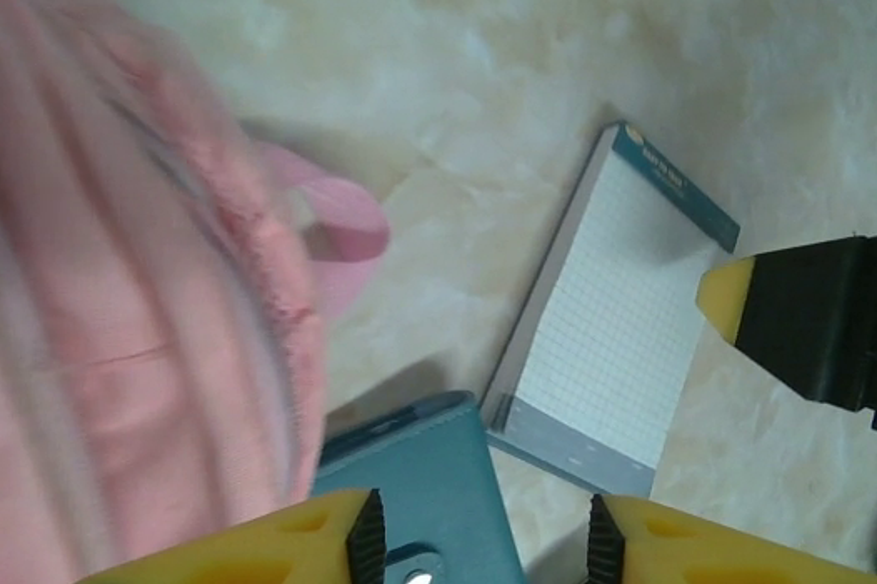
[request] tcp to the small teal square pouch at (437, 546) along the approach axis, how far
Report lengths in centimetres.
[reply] Approx. 10.4 centimetres.
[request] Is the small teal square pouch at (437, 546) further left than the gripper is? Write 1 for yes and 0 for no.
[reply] 1
